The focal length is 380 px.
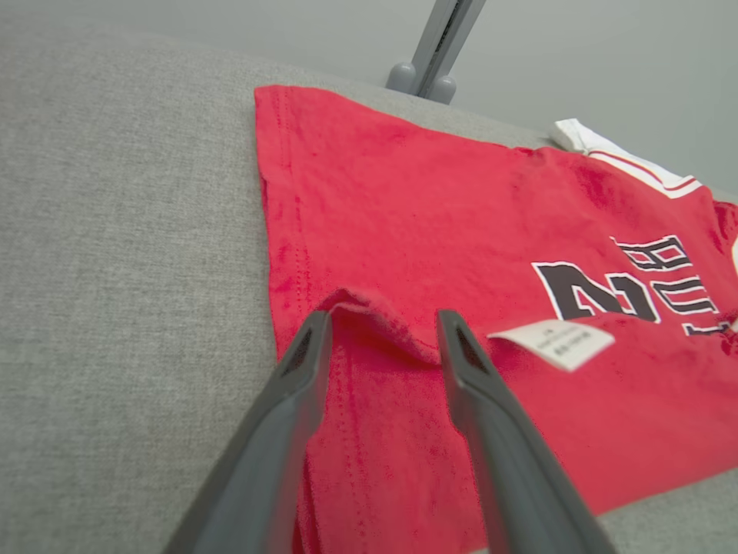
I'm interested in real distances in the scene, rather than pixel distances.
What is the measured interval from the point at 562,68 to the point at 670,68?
0.20m

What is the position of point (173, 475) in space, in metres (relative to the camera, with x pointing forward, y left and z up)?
(0.111, 0.058, -0.059)

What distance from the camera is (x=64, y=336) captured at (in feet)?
0.41

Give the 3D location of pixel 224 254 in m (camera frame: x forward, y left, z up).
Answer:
(0.159, 0.059, 0.009)

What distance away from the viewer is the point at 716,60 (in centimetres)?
59.9

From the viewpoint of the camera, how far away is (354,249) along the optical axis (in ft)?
0.60

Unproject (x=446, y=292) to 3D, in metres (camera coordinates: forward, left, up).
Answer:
(0.183, -0.039, -0.008)

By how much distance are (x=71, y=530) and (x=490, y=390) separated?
0.381 feet

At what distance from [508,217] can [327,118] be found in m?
0.13

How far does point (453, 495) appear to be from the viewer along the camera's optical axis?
128 millimetres

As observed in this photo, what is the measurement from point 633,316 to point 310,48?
21.81 inches

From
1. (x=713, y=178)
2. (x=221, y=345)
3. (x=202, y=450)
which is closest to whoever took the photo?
(x=202, y=450)

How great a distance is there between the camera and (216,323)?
141 millimetres

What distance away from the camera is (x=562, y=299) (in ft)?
0.66

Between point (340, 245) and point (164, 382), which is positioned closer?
point (164, 382)

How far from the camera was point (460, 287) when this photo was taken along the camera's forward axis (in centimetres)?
18.8

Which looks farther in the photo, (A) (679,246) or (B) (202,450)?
(A) (679,246)

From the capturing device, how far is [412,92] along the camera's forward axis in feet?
2.05

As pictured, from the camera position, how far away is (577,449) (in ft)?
0.49

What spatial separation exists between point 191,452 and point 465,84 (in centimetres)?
67.2

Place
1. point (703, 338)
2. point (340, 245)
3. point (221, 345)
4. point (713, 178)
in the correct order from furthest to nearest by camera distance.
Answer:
point (713, 178) > point (703, 338) > point (340, 245) > point (221, 345)

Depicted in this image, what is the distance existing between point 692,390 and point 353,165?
0.23 metres
